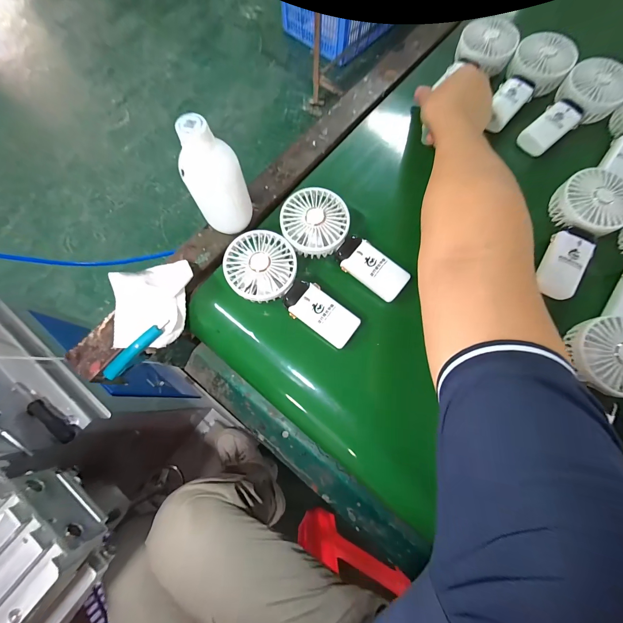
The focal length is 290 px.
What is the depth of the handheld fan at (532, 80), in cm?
45.9
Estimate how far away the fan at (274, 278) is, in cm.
35.1
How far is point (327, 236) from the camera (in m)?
0.355
